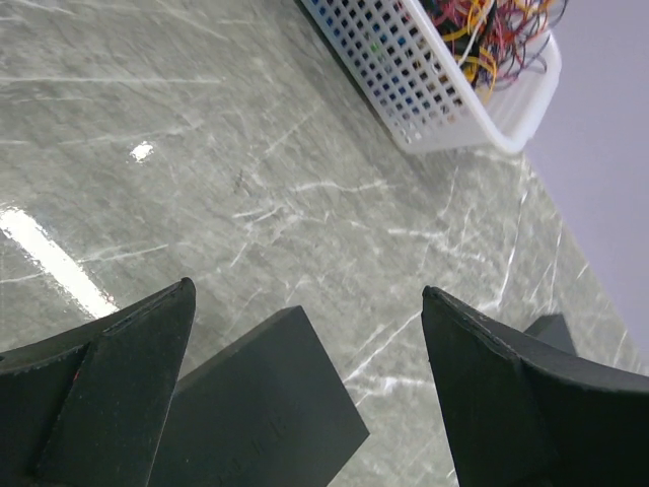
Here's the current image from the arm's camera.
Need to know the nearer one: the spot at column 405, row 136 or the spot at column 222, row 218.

the spot at column 222, row 218

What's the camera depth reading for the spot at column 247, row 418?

0.215 meters

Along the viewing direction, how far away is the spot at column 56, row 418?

0.073 meters

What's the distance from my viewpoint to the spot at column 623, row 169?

0.531 meters

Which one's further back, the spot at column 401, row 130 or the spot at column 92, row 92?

the spot at column 401, row 130

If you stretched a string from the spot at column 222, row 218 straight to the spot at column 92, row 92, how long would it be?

0.104 meters

